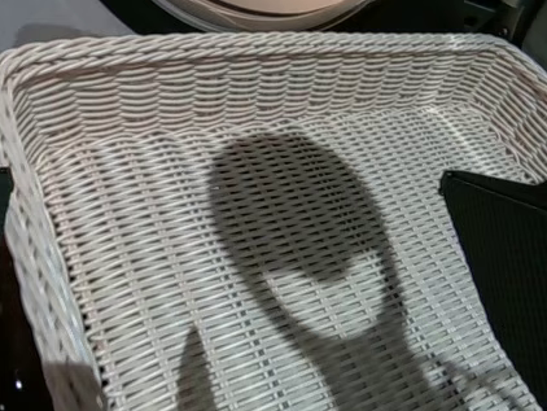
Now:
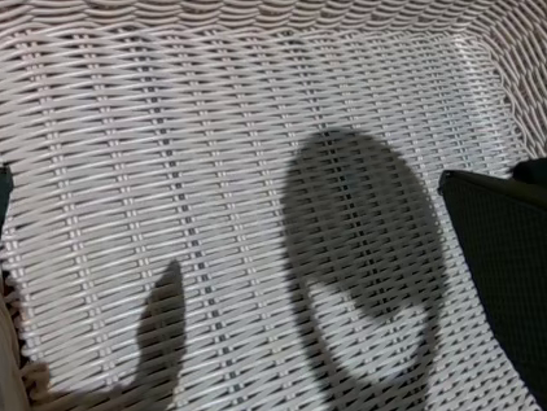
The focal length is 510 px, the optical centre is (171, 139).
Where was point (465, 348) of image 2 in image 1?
out of view
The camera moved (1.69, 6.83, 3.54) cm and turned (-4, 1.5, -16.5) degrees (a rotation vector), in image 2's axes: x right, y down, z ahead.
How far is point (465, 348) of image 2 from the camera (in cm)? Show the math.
Match in image 1: out of view, so can't triangulate
Depth ~ 28.8 cm
